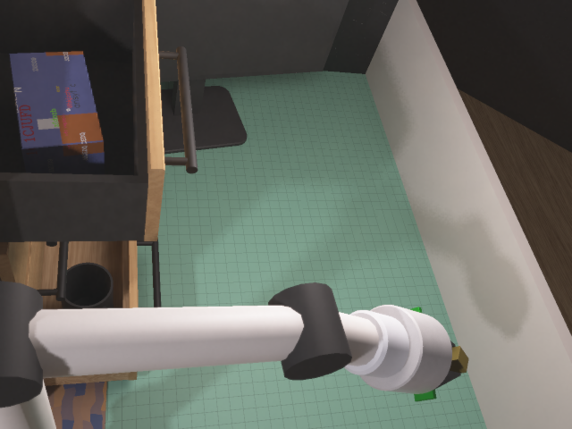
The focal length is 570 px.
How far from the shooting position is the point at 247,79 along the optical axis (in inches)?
51.23

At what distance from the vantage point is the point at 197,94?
1.142 meters

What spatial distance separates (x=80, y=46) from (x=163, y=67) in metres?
0.411

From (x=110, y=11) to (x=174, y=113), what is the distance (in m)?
0.558

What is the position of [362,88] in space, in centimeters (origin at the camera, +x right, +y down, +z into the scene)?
(18.4, -30.5, 138.1)

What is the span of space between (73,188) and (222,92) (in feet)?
2.692

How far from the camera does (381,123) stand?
1.322m

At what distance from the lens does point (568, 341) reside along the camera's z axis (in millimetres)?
791

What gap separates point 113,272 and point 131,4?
46.4cm

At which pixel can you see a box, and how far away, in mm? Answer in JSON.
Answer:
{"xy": [56, 113], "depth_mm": 510}

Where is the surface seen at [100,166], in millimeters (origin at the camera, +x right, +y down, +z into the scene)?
(-172, -44, 531)

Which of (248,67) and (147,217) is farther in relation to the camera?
(248,67)

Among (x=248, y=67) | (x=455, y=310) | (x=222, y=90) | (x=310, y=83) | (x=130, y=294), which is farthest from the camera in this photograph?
(x=310, y=83)

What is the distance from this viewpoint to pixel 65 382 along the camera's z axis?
80.7 cm

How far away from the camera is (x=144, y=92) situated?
1.733 feet

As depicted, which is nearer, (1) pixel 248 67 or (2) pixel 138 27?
(2) pixel 138 27

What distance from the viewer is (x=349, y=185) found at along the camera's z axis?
1187mm

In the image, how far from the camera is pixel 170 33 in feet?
3.232
